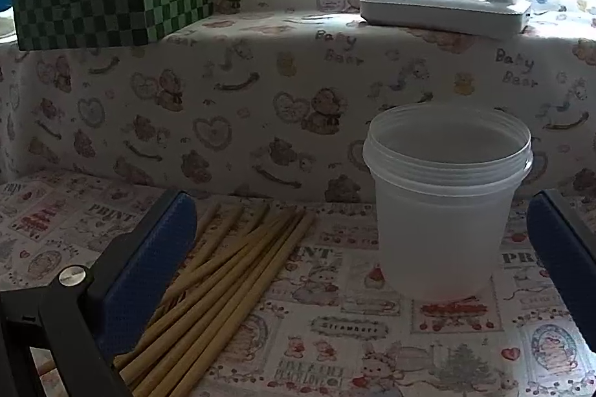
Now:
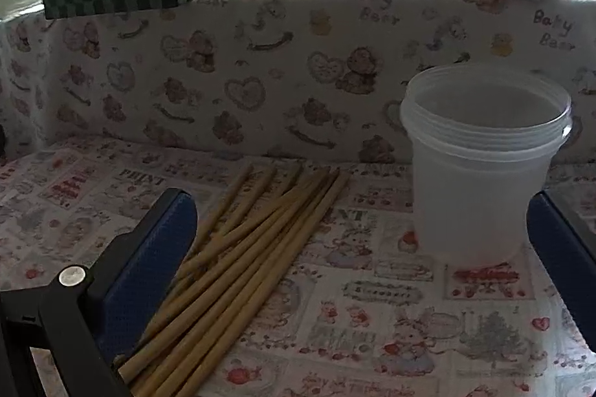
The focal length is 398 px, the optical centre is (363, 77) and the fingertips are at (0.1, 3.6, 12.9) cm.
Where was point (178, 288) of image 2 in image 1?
[153, 317]
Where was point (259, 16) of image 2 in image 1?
[227, 56]
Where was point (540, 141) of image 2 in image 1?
[502, 175]
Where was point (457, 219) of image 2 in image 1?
[422, 254]
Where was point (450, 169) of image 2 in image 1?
[414, 205]
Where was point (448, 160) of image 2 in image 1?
[411, 196]
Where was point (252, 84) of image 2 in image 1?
[219, 123]
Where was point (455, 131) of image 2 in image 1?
[417, 168]
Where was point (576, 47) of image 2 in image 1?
[539, 83]
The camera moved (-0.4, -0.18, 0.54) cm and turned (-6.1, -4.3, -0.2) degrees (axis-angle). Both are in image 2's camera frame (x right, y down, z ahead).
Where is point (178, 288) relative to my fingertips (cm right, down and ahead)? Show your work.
Match in image 1: (153, 317)
Lens distortion: too large to triangulate
Depth ~ 19.8 cm
Right of the camera ~ -11.2 cm
Down from the camera ~ 12.9 cm
From the fingertips = (right, down, depth) - fingertips = (-11.2, 12.9, 19.8) - (0.1, 3.6, 12.9) = (-11.3, 9.3, 6.9) cm
Is that point where the fingertips would close? no
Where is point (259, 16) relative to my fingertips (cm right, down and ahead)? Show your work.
Match in image 1: (227, 56)
Lens distortion: small
Corrected for the turn = (227, 56) rotated by (6.1, 4.3, 0.2) degrees = (258, 14)
Shift in y = 14 - 16 = -2 px, too small to triangulate
Depth ~ 29.2 cm
Right of the camera ~ -7.8 cm
Down from the camera ~ -4.6 cm
From the fingertips = (right, down, depth) - fingertips = (-7.8, -4.6, 29.2) - (0.1, 3.6, 12.9) = (-7.9, -8.2, 16.3) cm
Is that point where the fingertips would close? no
